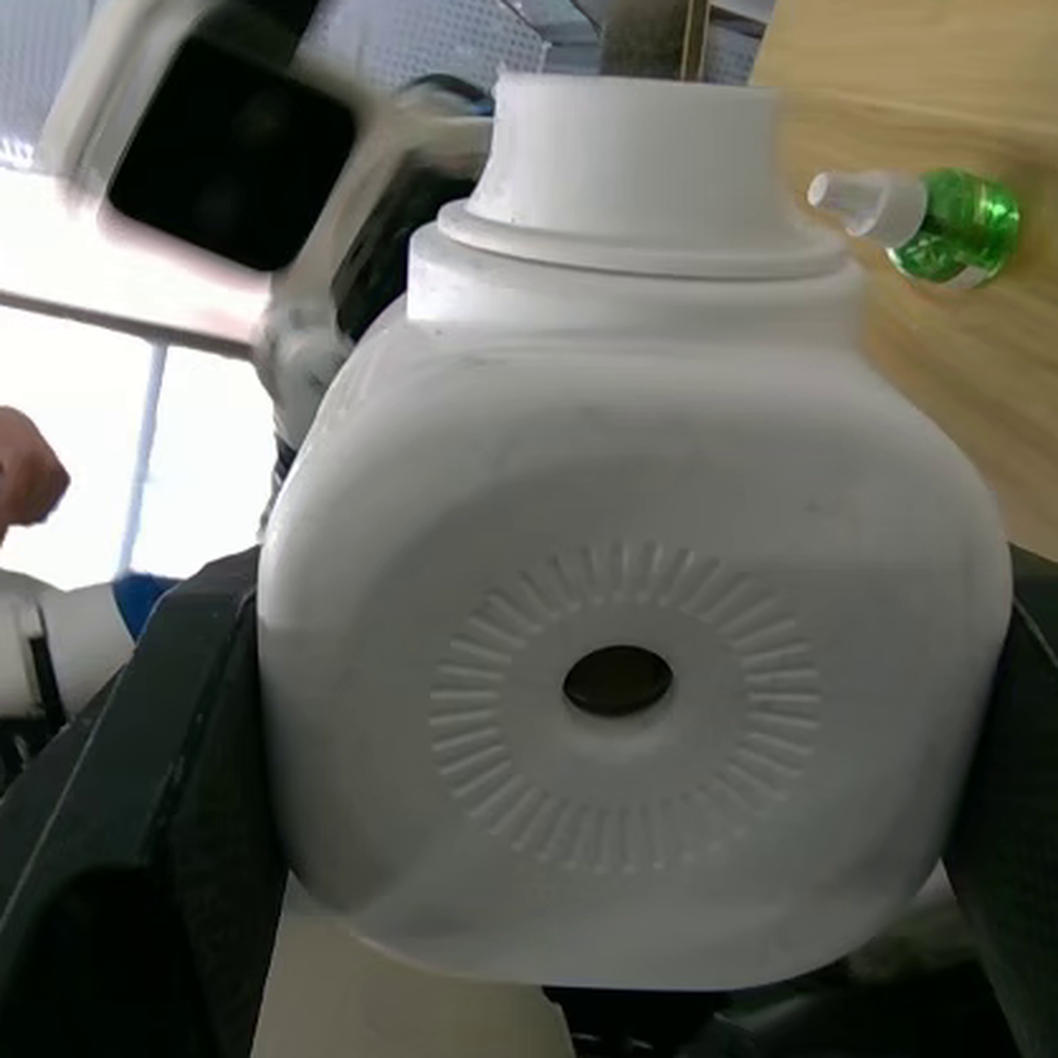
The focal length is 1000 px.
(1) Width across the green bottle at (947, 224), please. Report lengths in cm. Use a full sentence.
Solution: The green bottle at (947, 224) measures 3.9 cm across.
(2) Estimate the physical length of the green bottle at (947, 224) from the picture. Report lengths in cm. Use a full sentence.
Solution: Measured along its longest side, the green bottle at (947, 224) is about 6.3 cm.
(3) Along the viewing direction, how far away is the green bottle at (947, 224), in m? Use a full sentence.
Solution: The range from the camera to the green bottle at (947, 224) is 0.370 m.
